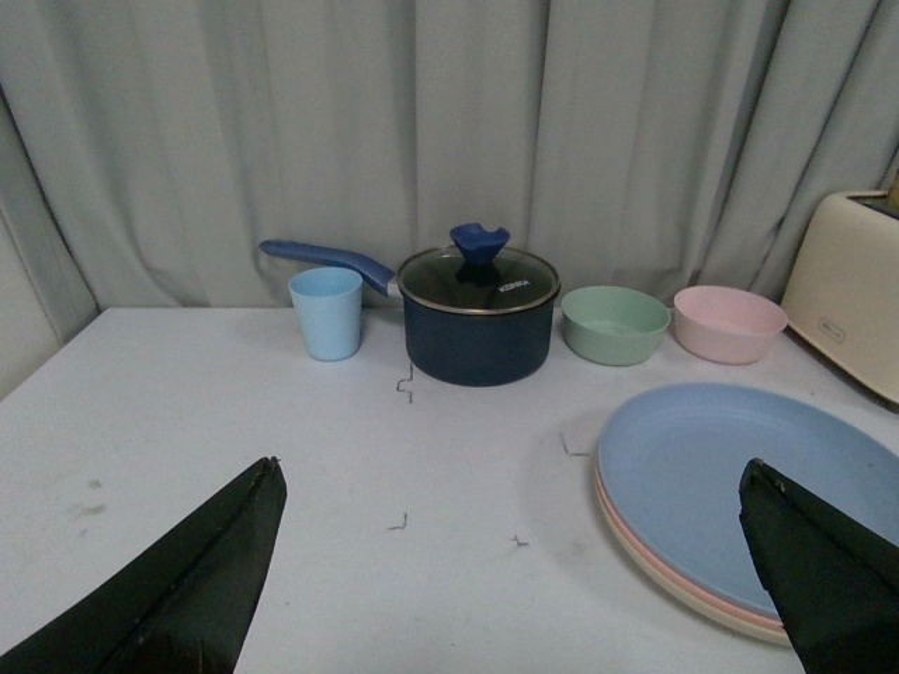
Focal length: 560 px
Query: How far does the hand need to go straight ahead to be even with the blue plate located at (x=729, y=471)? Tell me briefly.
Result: 0.259 m ahead.
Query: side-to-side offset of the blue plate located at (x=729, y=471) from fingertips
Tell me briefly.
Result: From here, 0.217 m right.
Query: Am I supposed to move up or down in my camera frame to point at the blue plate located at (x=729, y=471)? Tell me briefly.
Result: Direction: down.
